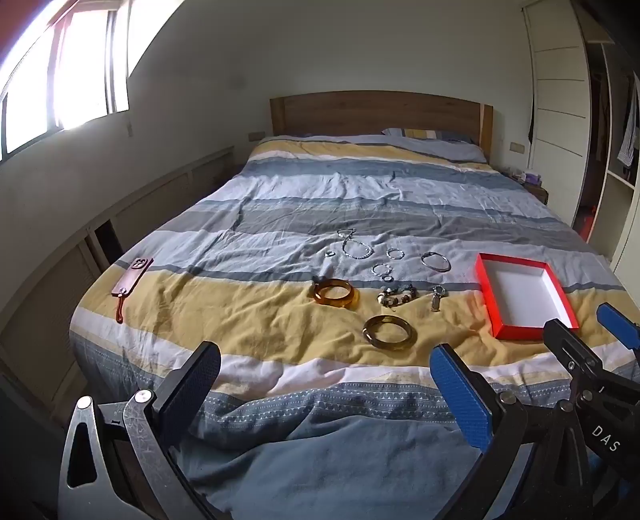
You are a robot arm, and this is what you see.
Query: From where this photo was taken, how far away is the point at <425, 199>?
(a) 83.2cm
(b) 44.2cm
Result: (a) 83.2cm
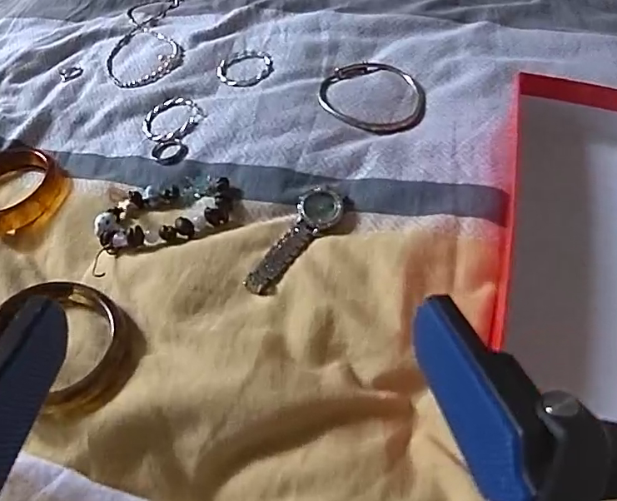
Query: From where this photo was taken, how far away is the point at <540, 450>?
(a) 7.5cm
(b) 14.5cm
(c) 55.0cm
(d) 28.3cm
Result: (a) 7.5cm
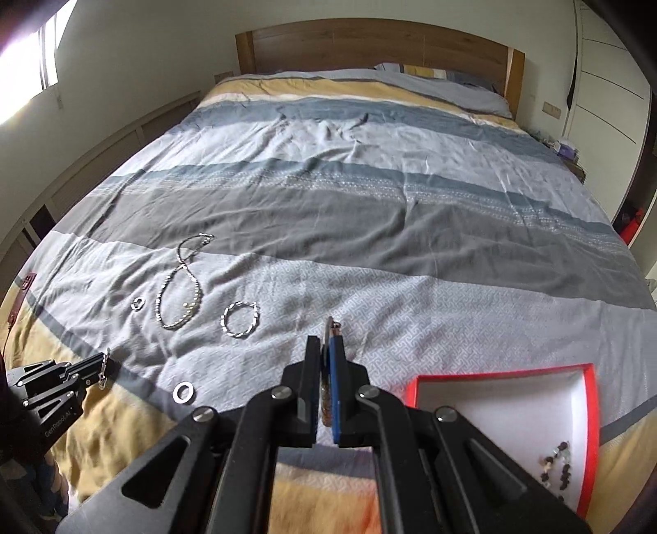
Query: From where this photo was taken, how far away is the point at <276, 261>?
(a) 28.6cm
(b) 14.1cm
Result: (a) 28.6cm
